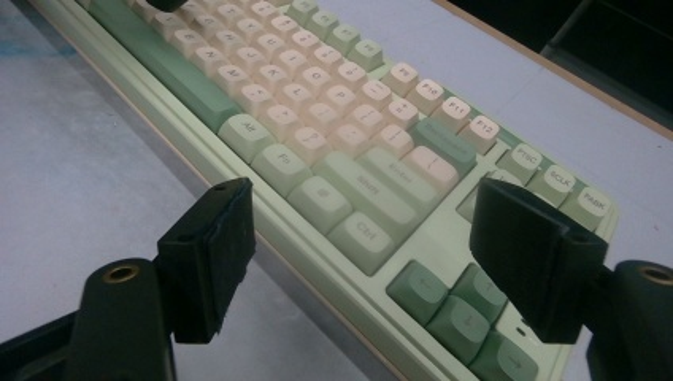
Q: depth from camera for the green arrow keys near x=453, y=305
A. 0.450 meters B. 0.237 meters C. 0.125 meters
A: C. 0.125 meters
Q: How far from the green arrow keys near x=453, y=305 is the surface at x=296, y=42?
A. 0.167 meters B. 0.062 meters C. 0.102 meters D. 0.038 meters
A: A. 0.167 meters
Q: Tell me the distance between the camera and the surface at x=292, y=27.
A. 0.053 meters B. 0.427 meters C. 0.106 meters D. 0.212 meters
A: D. 0.212 meters
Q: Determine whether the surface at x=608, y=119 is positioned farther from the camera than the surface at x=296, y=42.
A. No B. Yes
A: B. Yes
